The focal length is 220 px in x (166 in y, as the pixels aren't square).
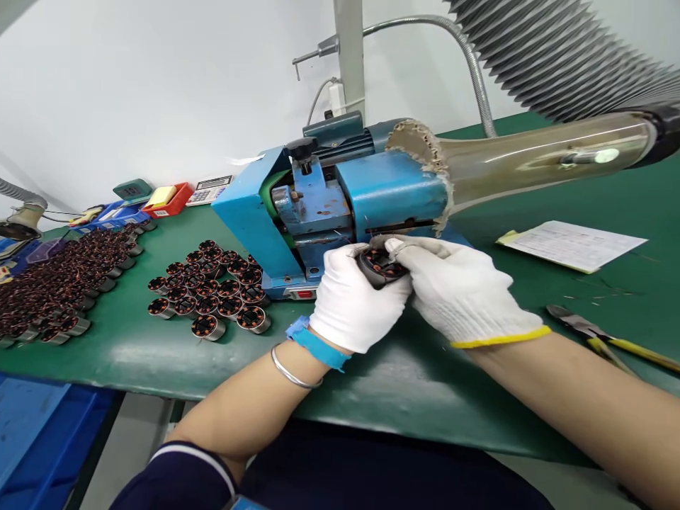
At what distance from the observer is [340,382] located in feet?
1.081

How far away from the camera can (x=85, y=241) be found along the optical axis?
53.9cm

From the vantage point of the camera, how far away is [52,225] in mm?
704

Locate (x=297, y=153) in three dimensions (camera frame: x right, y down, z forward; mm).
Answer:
(-53, -177, 293)

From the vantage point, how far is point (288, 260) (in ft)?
0.946

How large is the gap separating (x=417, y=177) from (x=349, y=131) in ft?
0.831

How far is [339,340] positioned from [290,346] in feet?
0.167

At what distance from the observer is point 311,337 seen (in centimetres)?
22.4

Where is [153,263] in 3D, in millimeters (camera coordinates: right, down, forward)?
(-542, 34, 526)

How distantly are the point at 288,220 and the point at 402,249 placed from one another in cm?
11.2

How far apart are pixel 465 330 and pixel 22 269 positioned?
1.246 metres

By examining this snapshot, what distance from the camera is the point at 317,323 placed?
0.235 m

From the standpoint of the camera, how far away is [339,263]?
227 mm

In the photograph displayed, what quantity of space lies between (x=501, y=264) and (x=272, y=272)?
0.309 meters

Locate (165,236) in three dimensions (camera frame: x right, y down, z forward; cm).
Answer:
(-57.4, -8.9, 61.4)

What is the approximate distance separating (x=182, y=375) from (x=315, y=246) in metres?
0.319

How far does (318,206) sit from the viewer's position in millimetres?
255

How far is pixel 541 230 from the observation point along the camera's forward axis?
0.444 meters
